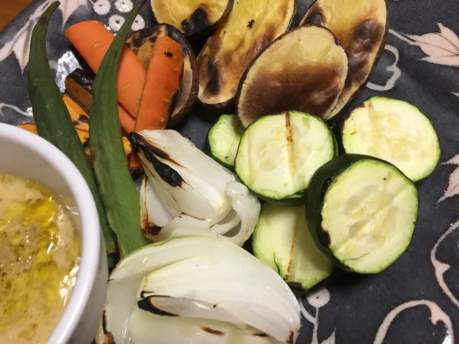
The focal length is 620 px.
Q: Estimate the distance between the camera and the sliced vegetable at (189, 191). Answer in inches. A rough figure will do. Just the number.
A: 10
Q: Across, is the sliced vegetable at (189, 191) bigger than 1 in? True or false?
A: True.
